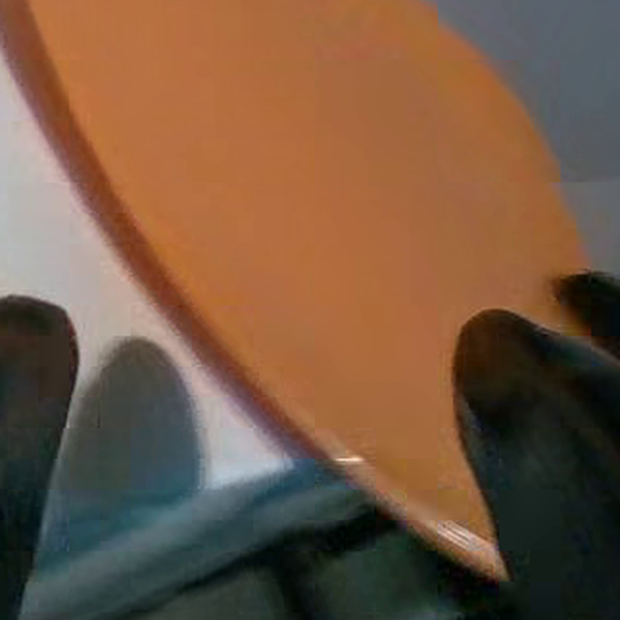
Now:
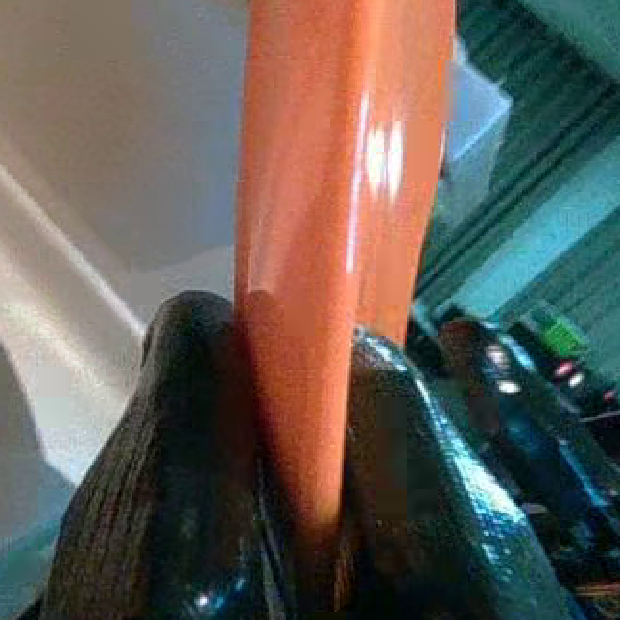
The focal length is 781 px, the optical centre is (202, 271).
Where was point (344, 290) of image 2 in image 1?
moved
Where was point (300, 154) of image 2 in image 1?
moved
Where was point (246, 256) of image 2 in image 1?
moved
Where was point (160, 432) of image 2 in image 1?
on the gripper
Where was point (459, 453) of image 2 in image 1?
on the gripper
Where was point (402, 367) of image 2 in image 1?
on the gripper
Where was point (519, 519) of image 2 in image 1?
on the gripper
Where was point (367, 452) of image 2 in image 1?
on the gripper
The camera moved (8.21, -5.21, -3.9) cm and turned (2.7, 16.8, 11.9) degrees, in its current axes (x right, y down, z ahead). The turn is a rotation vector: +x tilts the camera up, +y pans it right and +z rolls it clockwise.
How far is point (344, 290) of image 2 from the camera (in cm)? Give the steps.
Same point in image 1: it moved, so can't triangulate
Depth ≈ 6.2 cm
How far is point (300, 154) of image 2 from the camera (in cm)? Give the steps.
Same point in image 1: it moved, so can't triangulate
Depth ≈ 6.8 cm
